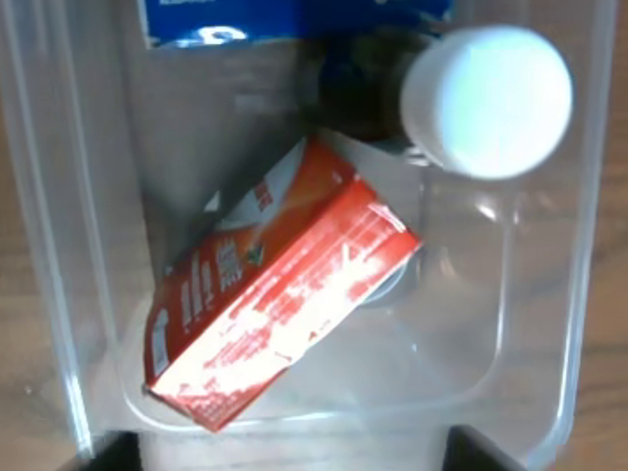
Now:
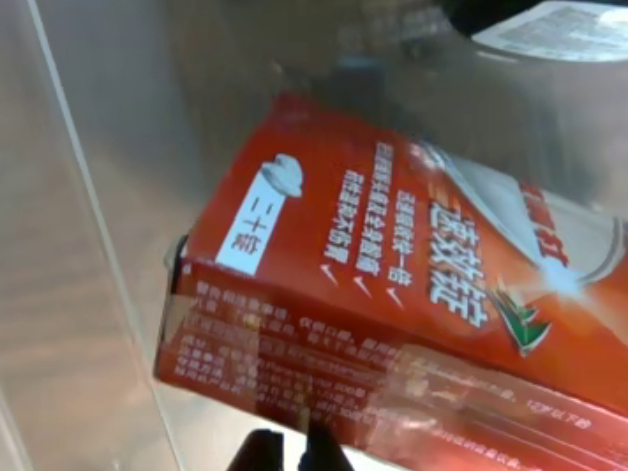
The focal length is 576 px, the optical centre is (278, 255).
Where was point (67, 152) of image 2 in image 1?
[31, 163]
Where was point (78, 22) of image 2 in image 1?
[54, 77]
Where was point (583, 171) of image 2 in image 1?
hidden
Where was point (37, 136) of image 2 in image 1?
[10, 149]
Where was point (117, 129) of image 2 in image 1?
[70, 154]
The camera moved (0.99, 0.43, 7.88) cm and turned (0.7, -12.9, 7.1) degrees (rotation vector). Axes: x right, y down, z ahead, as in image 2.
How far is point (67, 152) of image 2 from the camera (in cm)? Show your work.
In image 1: (31, 163)
Lens distortion: small
Without the rotation = (31, 163) rotated by (-0.7, 12.9, -7.1) degrees = (165, 198)
Parallax in x = 165 - 67 = 98 px
Pixels from centre = 165 - 278 = -113 px
Depth = (focal length × move right - pixels from centre × move ahead) / parallax = (576 × 0.99 - (-113) × 7.88) / 98 = (570.24 - (-890.44)) / 98 = 1460.68 / 98 = 14.9 cm
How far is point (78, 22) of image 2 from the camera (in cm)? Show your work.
In image 1: (54, 77)
Lens distortion: small
Without the rotation = (54, 77) rotated by (-0.7, 12.9, -7.1) degrees = (176, 115)
Parallax in x = 176 - 78 = 98 px
Pixels from centre = 176 - 278 = -102 px
Depth = (focal length × move right - pixels from centre × move ahead) / parallax = (576 × 0.99 - (-102) × 7.88) / 98 = (570.24 - (-803.76)) / 98 = 1374 / 98 = 14.0 cm
